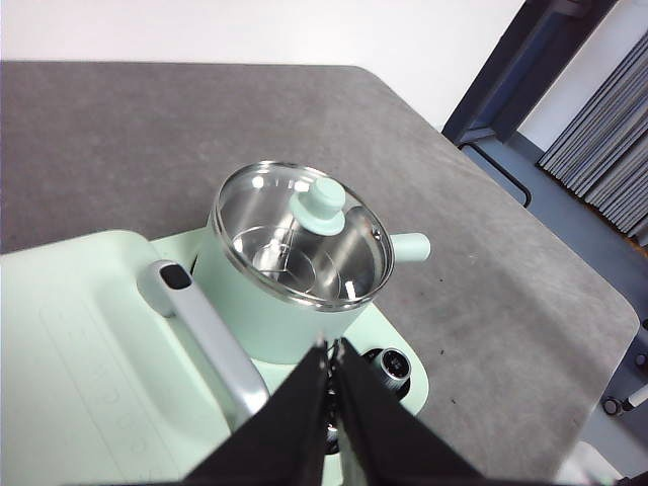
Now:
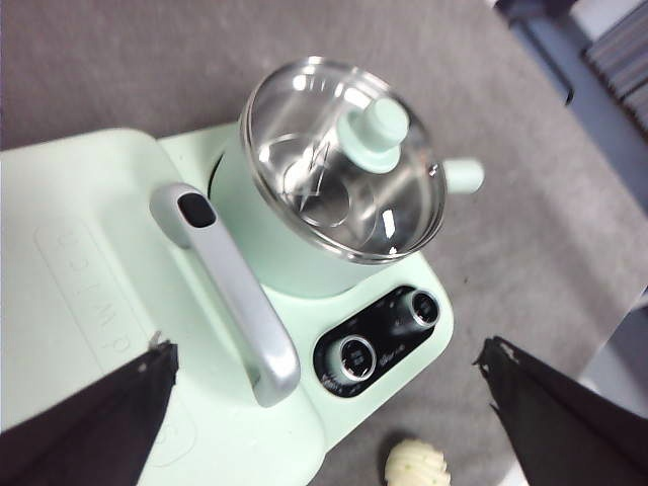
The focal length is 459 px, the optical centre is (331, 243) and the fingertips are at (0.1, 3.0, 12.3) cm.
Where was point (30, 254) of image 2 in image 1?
[35, 328]
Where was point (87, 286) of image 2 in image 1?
[83, 350]
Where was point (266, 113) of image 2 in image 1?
[235, 209]
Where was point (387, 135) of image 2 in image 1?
[329, 202]
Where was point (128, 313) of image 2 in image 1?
[117, 370]
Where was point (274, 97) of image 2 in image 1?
[239, 195]
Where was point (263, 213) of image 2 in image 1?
[237, 281]
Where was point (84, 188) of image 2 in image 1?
[81, 274]
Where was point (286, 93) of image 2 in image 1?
[248, 192]
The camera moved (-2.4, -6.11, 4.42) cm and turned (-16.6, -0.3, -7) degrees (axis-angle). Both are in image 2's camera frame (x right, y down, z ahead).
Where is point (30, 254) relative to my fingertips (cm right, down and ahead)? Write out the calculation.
In image 1: (35, 328)
Lens distortion: small
With the camera's turn undone = (35, 328) rotated by (16.6, 0.3, 7) degrees = (38, 158)
Parallax in y = 158 - 254 = -96 px
Pixels from centre = 158 - 243 = -85 px
Depth = (focal length * move down - pixels from centre * move ahead) / parallax = (459 * (-6.11) - (-85) * 4.42) / (-96) = (-2804.49 - (-375.7)) / (-96) = -2428.79 / (-96) = 25.3 cm
Right of the camera = (x - centre x) * depth / focal length = (30 - 331) * 25.3 / 459 = -16.6 cm
Down from the camera = (y - centre y) * depth / focal length = (254 - 243) * 25.3 / 459 = 0.6 cm
Offset = (right, down, depth) - fingertips = (-16.6, 0.6, 25.3) - (0.1, 3.0, 12.3) = (-16.7, -2.4, 13.0) cm
Between the fingers? no
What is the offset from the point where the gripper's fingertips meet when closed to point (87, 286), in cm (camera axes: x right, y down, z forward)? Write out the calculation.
In image 1: (83, 350)
Lens distortion: small
With the camera's turn undone = (83, 350) rotated by (16.6, 0.3, 7) degrees = (87, 185)
Parallax in y = 185 - 286 = -101 px
Pixels from centre = 185 - 243 = -58 px
Depth = (focal length * move down - pixels from centre * move ahead) / parallax = (459 * (-6.11) - (-58) * 4.42) / (-101) = (-2804.49 - (-256.36)) / (-101) = -2548.13 / (-101) = 25.2 cm
Right of the camera: about -13.3 cm
Down from the camera: about 2.3 cm
Offset = (right, down, depth) - fingertips = (-13.3, 2.3, 25.2) - (0.1, 3.0, 12.3) = (-13.4, -0.7, 12.9) cm
Between the fingers? no
